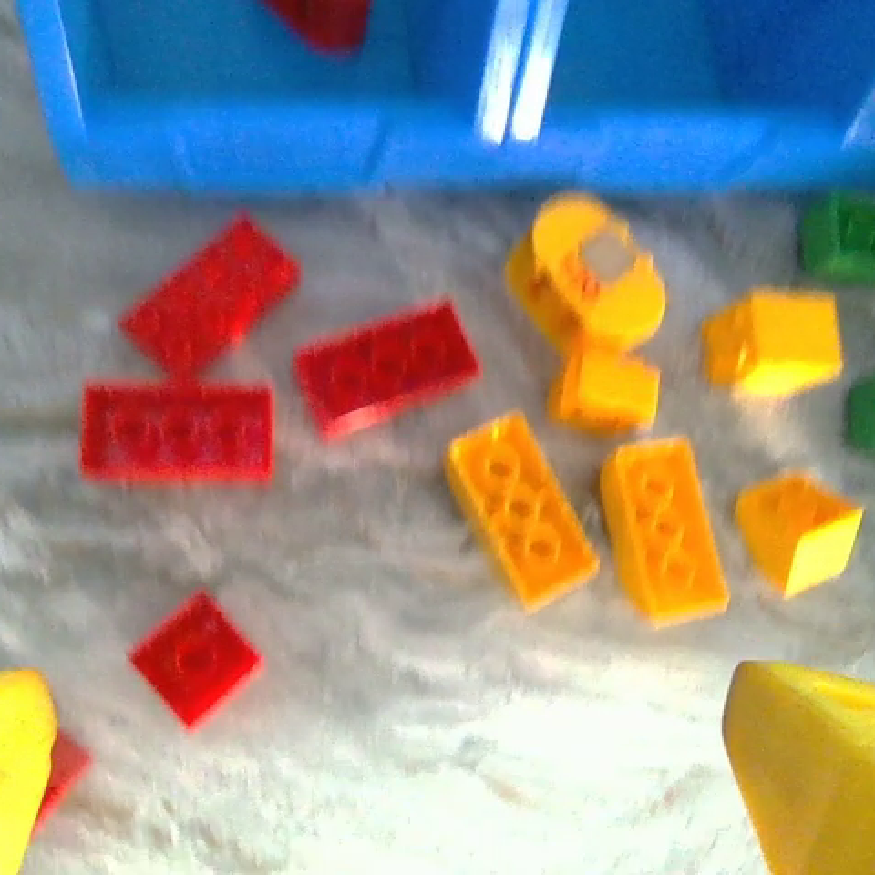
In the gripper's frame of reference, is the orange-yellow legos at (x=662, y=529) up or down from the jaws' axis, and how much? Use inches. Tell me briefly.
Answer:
You'd move 3.1 inches down.
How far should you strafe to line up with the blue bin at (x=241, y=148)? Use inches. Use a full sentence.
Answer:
In the left-right direction, the blue bin at (x=241, y=148) is displaced from the claw by 1.9 inches to the left.
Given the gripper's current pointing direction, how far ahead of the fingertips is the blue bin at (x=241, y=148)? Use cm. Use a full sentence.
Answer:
In the pointing direction, the distance still to close between the jaws and the blue bin at (x=241, y=148) is 19.4 centimeters.
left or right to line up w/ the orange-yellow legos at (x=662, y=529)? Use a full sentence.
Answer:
To center on the orange-yellow legos at (x=662, y=529), the arm must translate right.
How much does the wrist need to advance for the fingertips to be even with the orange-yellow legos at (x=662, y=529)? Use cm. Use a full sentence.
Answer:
Along the tool axis, the orange-yellow legos at (x=662, y=529) sits beyond the tool tip by 16.4 centimeters.
